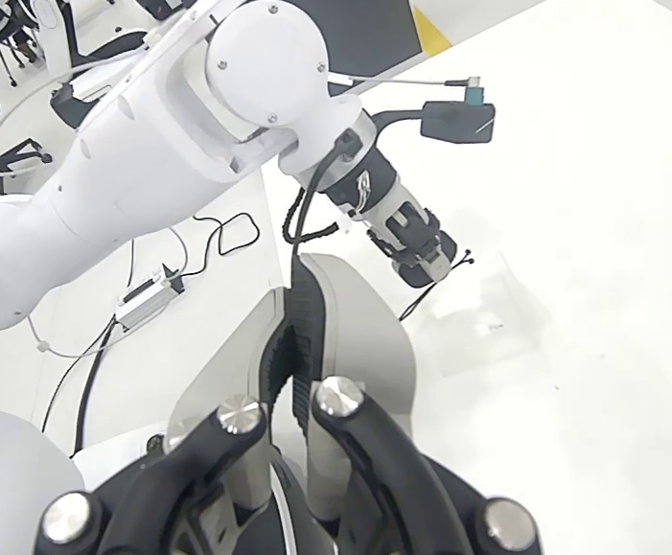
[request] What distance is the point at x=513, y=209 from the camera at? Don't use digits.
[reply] Fifty-four centimetres
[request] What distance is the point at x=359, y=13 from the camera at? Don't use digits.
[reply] One hundred seventy-nine centimetres
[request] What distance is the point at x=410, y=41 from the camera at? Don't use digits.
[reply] One hundred ninety-five centimetres
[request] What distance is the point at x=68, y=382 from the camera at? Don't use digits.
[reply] One hundred sixty-nine centimetres
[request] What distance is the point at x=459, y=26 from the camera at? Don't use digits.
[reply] Two hundred centimetres
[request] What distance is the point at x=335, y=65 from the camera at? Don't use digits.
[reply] One hundred ninety-three centimetres
